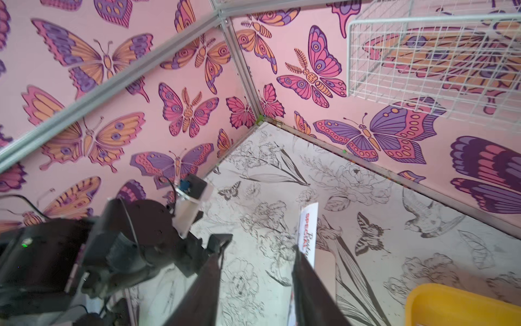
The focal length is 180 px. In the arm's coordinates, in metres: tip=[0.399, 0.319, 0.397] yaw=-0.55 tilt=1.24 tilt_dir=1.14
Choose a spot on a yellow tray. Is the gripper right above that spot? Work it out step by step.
Yellow tray: at (438, 304)
Where the gripper would land: (321, 324)
Error right in the picture ≈ 0.199 m
Error up in the picture ≈ 0.019 m
Picture right, in the arm's axes = (cos(yaw), sin(yaw)) = (cos(-0.55), sin(-0.55)) = (0.853, -0.523)
Picture up, in the arm's axes = (-sin(yaw), cos(yaw)) = (0.523, 0.853)
Move = error right × picture right + error up × picture up = 0.199 × (0.853, -0.523) + 0.019 × (0.523, 0.853) = (0.180, -0.088) m
New position = tip + move = (0.399, 0.319) + (0.180, -0.088) = (0.579, 0.231) m
Distance to move = √(0.180² + (-0.088)²) = 0.200 m
Lined up (within 0.02 m)? 0.200 ≥ 0.02, so no
